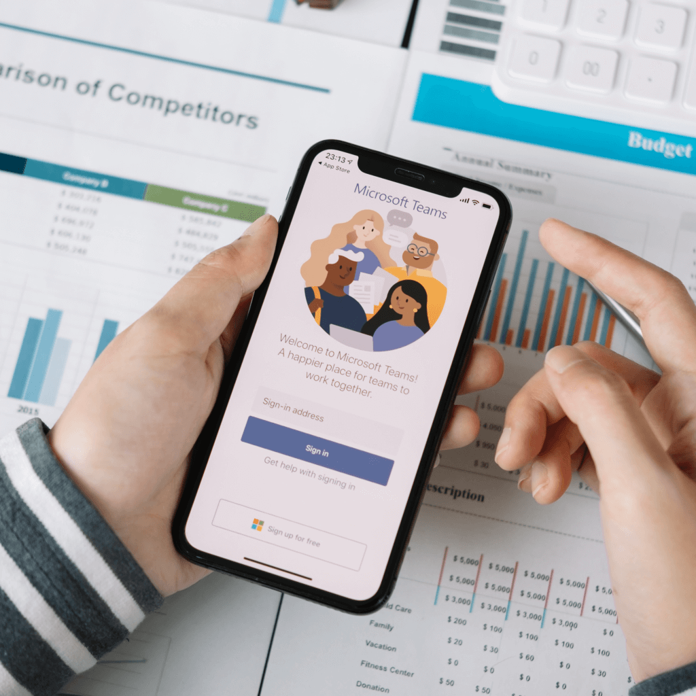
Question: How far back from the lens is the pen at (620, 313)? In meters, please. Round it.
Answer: About 0.27 meters

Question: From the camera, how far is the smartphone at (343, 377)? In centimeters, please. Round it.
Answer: About 24 centimeters

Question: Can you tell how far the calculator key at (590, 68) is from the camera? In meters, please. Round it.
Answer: About 0.28 meters

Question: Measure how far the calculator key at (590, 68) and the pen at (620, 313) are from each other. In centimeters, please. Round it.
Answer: About 9 centimeters

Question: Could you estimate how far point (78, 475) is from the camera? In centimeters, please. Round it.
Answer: About 23 centimeters

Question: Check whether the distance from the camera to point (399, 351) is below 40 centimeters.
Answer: Yes

